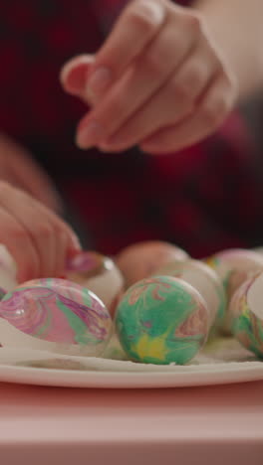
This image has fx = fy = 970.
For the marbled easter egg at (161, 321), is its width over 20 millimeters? Yes.
